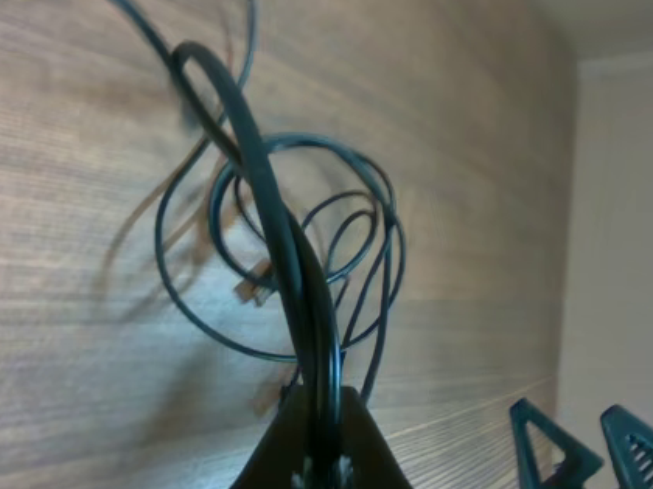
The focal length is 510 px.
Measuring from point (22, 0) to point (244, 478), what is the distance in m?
0.234

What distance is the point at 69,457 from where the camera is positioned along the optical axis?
237mm

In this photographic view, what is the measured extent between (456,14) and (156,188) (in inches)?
14.85

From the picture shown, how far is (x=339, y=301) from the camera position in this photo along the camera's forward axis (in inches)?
14.94

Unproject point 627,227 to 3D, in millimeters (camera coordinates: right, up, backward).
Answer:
(460, 26, -763)

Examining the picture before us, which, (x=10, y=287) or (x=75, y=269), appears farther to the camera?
(x=75, y=269)

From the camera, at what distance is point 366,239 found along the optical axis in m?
0.401

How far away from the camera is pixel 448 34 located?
1.597 feet

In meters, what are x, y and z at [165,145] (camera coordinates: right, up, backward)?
(-0.085, 0.053, -0.266)

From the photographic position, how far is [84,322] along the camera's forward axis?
0.786ft

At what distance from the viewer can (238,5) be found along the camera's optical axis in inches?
11.71

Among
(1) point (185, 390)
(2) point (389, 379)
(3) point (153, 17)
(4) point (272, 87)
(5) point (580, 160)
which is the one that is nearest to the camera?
(3) point (153, 17)

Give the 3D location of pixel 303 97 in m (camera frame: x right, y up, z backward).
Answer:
(-0.015, 0.101, -0.341)

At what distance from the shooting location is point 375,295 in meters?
0.414

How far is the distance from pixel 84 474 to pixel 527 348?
1.929ft

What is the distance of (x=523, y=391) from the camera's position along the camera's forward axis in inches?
26.72

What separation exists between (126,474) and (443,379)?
13.07 inches

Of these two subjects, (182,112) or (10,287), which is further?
(182,112)

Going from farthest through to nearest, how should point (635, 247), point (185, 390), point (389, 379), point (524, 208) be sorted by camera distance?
point (635, 247), point (524, 208), point (389, 379), point (185, 390)

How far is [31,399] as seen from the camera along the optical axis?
8.82 inches

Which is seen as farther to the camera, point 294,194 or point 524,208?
point 524,208

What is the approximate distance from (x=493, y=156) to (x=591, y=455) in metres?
0.332

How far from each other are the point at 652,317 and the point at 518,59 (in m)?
0.429
